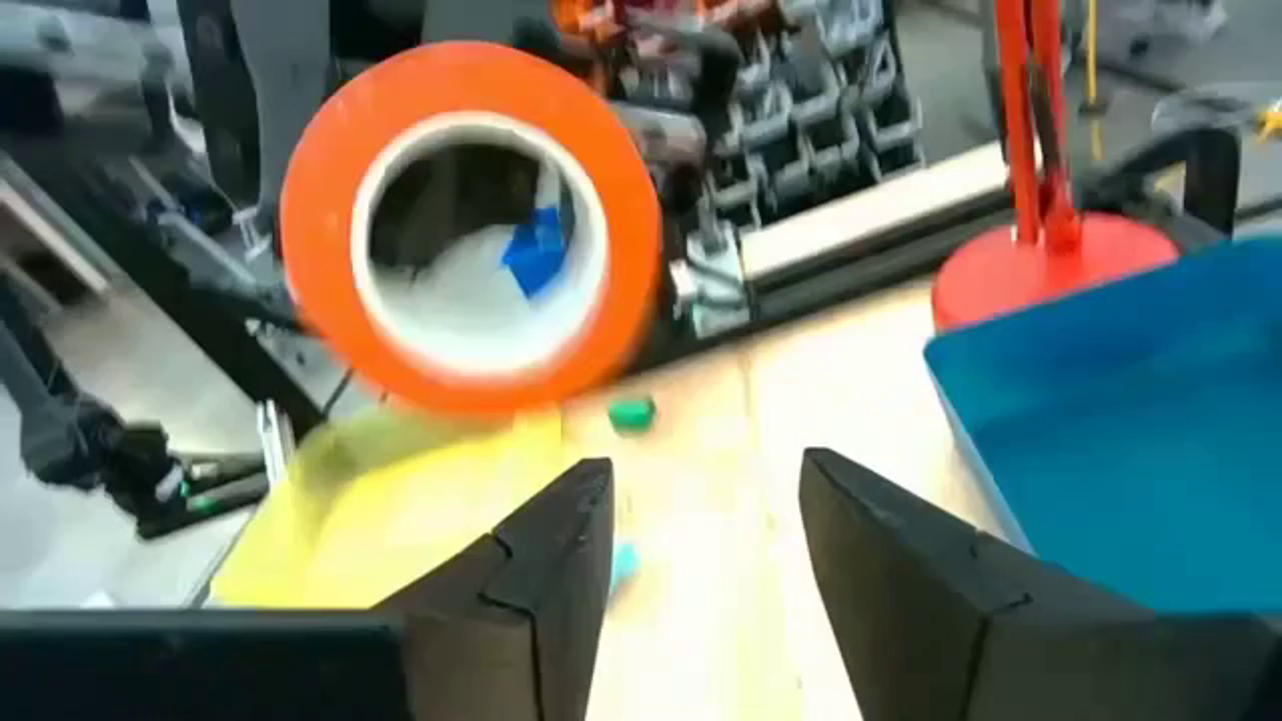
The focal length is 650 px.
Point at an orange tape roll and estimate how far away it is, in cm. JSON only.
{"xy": [451, 93], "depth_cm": 10.2}
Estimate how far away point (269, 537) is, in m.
0.525
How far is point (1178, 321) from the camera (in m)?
0.364
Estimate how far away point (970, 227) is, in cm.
54.0
